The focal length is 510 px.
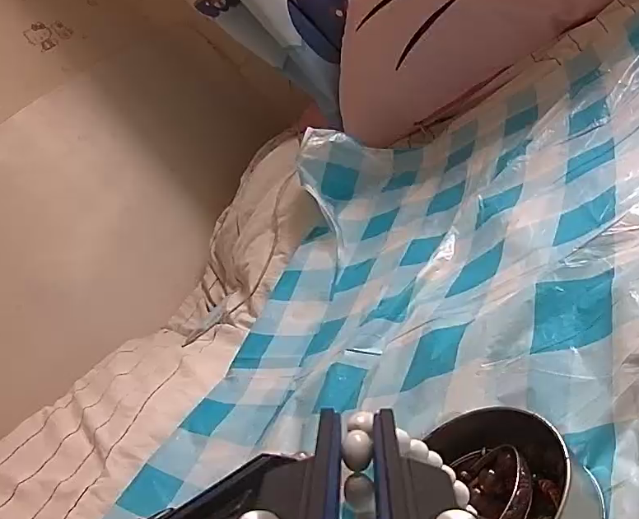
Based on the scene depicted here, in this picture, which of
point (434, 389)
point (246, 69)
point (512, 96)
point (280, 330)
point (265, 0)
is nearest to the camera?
point (434, 389)

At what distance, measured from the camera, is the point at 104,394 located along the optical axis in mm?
619

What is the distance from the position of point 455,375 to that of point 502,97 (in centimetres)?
59.2

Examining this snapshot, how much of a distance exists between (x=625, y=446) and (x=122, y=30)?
137.0cm

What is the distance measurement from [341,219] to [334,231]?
1.67 inches

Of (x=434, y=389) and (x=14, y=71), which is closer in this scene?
(x=434, y=389)

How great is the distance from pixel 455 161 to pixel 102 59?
90.0 cm

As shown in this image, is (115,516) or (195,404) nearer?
(115,516)

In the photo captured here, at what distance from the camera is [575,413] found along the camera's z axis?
23.1 centimetres

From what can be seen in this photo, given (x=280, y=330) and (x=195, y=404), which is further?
(x=280, y=330)

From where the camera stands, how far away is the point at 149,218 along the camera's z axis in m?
1.018

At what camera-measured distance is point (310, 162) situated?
80.6cm

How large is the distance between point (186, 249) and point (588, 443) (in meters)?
0.932

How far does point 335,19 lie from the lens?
3.158 feet

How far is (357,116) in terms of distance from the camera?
0.926 m

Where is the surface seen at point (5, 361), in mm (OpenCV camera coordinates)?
(-545, 161, 740)

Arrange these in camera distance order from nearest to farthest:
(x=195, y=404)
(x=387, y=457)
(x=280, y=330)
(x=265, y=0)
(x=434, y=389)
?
(x=387, y=457)
(x=434, y=389)
(x=195, y=404)
(x=280, y=330)
(x=265, y=0)

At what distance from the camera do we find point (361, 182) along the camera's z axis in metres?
0.828

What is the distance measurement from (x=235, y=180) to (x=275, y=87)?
31.5cm

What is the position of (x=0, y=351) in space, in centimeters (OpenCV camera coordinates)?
(-55.5, 14.4, 74.1)

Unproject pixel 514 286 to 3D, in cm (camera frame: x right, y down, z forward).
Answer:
(14.0, 1.8, 34.5)

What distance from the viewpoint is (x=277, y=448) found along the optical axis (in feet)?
1.383

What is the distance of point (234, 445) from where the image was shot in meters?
0.478
